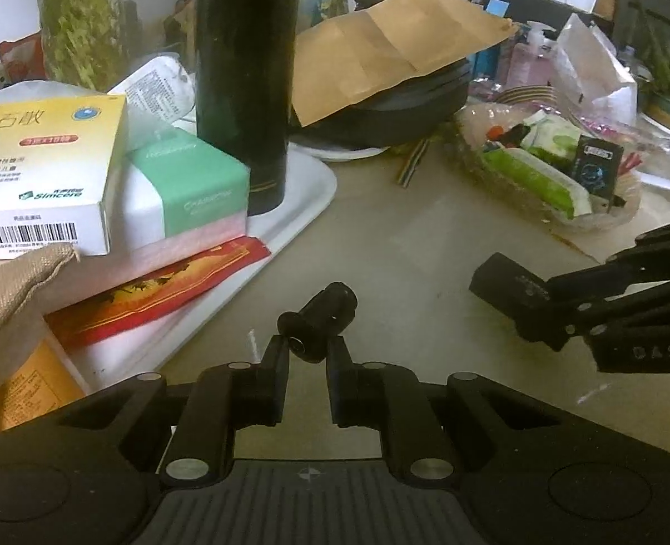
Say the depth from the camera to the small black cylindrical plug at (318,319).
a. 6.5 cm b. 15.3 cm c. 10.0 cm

b

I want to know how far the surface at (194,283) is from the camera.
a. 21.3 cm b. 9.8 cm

a

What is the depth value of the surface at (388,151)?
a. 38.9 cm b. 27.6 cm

a

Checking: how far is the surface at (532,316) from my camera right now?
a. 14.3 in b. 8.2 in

b

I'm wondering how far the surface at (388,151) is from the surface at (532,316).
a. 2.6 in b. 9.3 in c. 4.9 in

b

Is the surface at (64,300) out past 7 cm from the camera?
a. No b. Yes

b

